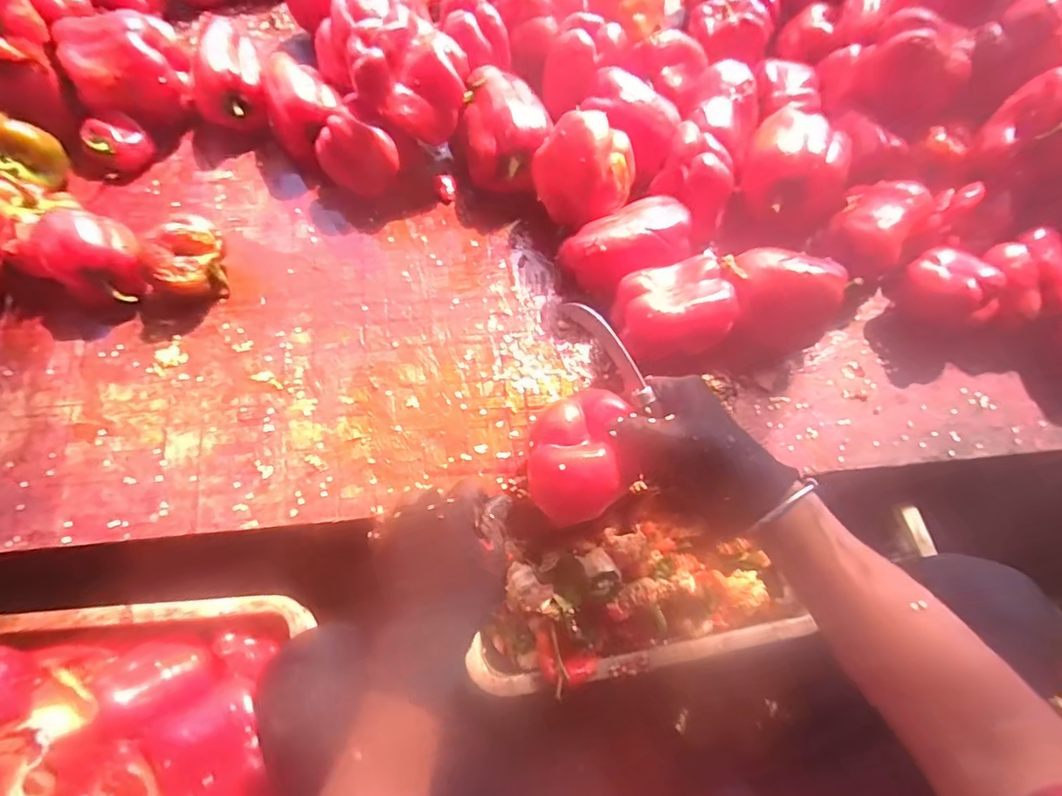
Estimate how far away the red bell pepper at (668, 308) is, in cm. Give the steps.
Edges: (615, 327), (736, 291)
Actual span ≈ 11.9 cm
Span in the image = sqrt((736 - 615)^2 + (327 - 291)^2) = 126 px
Focal length ≈ 530 px
Distance from the camera = focal length * actual span / span in the image = 530 * 11.9 / 126 = 50.1 cm
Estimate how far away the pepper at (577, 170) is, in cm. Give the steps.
Edges: (574, 109), (574, 230)
Actual span ≈ 11.7 cm
Span in the image = 230 - 109 = 121 px
Distance from the camera = focal length * actual span / span in the image = 530 * 11.7 / 121 = 51.2 cm
